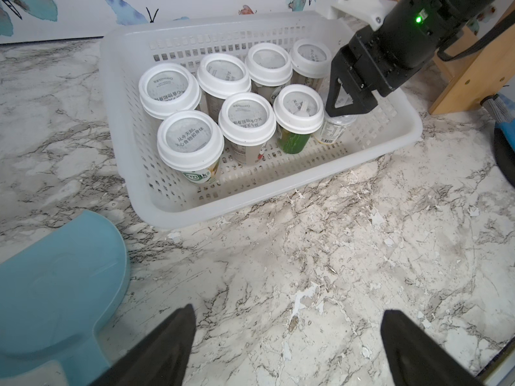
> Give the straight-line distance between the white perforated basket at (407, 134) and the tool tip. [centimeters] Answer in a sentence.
The straight-line distance between the gripper tips and the white perforated basket at (407, 134) is 26.6 centimeters.
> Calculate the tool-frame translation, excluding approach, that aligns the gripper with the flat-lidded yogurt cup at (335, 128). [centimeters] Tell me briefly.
The gripper should go 7.3 centimeters right and 2.7 centimeters up.
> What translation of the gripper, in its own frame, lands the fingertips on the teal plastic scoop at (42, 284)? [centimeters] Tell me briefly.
Go 26.5 centimeters left, 9.6 centimeters down and 10.6 centimeters forward.
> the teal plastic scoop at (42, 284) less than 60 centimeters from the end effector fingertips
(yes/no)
yes
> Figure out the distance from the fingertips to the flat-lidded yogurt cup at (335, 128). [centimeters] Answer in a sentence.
Measured from the fingertips, the flat-lidded yogurt cup at (335, 128) is 28.2 centimeters away.
